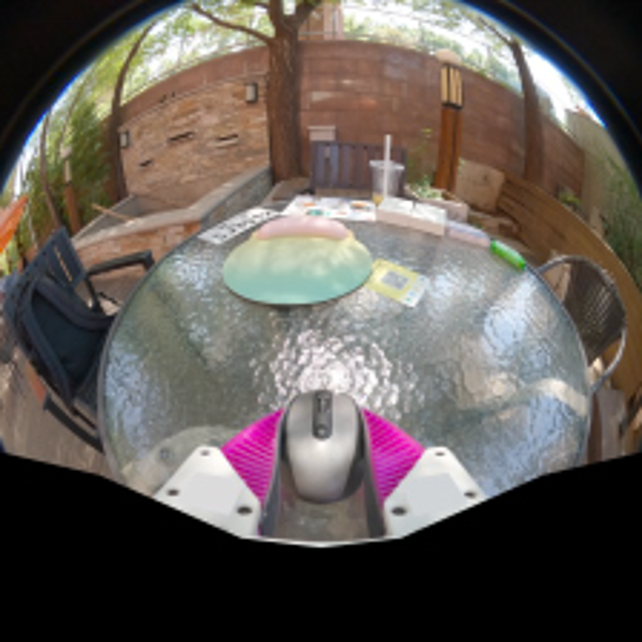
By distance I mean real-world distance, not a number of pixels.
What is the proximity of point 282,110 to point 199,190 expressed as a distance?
166.7 cm

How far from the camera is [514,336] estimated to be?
0.26 metres

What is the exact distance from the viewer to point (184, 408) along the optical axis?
0.662ft

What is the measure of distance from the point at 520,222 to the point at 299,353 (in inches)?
143.13

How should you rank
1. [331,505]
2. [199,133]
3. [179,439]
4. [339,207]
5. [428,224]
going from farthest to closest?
[199,133], [339,207], [428,224], [179,439], [331,505]

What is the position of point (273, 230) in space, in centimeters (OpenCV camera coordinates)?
(-8.6, -16.2, 42.9)

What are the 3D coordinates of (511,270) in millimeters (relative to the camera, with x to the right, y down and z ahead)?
(381, -99, 386)

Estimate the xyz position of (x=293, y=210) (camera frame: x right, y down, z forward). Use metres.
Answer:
(-0.065, -0.256, 0.545)

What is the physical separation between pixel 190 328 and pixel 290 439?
0.730ft

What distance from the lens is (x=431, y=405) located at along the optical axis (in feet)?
0.67

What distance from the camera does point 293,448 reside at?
0.369ft

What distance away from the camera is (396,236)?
17.70 inches

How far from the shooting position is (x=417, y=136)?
8.114ft

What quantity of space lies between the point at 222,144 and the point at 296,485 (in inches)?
143.64

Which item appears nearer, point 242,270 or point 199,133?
point 242,270

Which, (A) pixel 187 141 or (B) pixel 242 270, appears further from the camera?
(A) pixel 187 141

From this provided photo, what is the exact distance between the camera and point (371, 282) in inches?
13.34

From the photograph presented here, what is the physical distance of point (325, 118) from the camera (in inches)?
96.97

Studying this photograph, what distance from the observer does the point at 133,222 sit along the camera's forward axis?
5.124 ft

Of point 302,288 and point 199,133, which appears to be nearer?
point 302,288

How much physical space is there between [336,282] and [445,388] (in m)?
0.19

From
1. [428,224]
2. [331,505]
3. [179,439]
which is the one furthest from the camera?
[428,224]

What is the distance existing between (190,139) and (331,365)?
3810 millimetres
